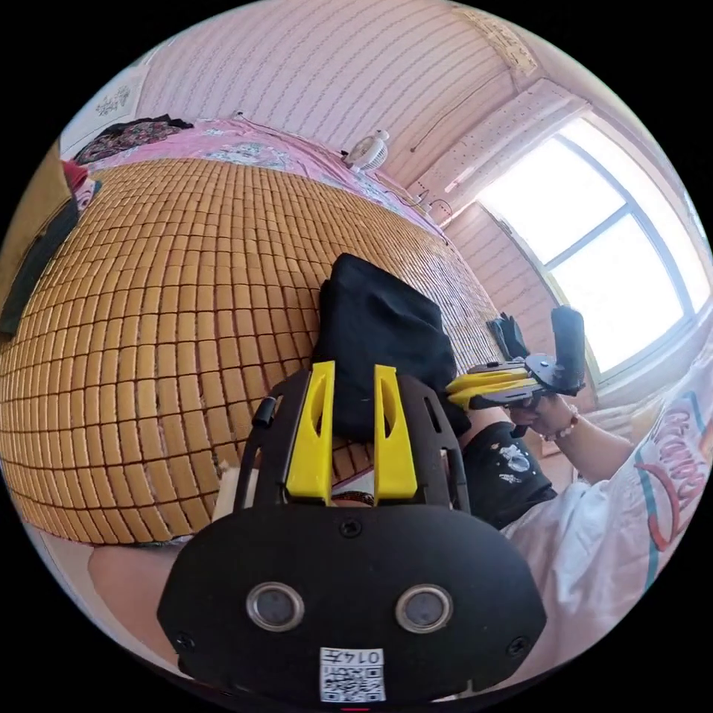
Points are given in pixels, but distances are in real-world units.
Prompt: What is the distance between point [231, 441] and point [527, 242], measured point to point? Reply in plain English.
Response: roughly 2271 mm

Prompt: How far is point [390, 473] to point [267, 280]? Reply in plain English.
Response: Roughly 316 mm in a straight line.

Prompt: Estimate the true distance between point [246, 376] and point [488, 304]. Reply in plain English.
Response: Around 1188 mm, point to point.

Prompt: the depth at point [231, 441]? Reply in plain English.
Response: I'd estimate 178 mm.

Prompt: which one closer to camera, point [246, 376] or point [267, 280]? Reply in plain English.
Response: Point [246, 376] is closest.

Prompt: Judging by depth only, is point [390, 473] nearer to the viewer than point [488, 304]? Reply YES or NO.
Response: YES

